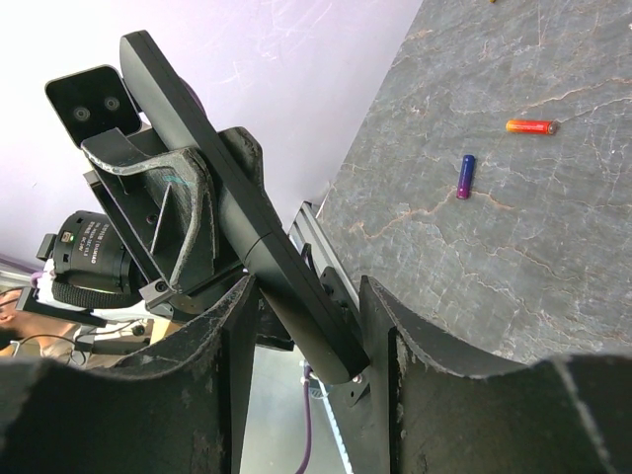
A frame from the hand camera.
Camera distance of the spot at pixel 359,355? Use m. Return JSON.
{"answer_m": 0.126}
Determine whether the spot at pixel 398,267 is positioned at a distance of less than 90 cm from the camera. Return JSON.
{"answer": true}
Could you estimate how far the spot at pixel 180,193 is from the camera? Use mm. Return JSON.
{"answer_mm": 150}
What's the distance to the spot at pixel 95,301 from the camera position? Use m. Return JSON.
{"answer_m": 0.301}
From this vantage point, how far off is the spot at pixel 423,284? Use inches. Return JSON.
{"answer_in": 15.3}
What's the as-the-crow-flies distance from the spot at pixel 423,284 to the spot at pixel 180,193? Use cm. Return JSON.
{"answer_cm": 29.5}
